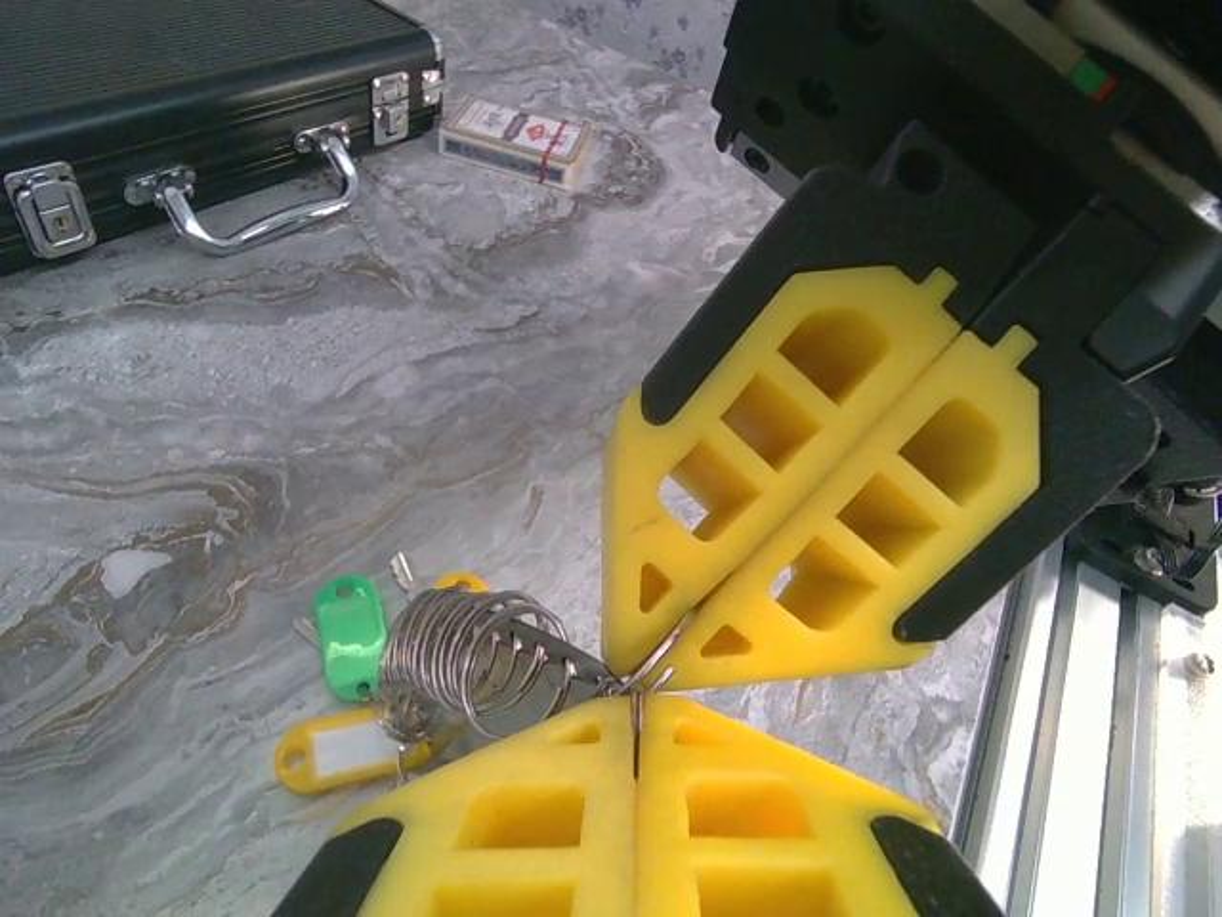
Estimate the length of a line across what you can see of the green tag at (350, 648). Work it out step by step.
Actual size ≈ 4.4 cm
Edge pixels: (350, 575), (350, 702)
Size in the image = 702 - 575 = 127 px
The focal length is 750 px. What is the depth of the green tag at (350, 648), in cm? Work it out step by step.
Depth = focal length · actual size / size in the image = 750 · 4.4 / 127 = 26.0 cm
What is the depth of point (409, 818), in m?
0.064
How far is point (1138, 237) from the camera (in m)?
0.086
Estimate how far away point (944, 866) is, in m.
0.057
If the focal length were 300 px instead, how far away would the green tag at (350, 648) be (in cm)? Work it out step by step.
Depth = focal length · actual size / size in the image = 300 · 4.4 / 127 = 10.4 cm
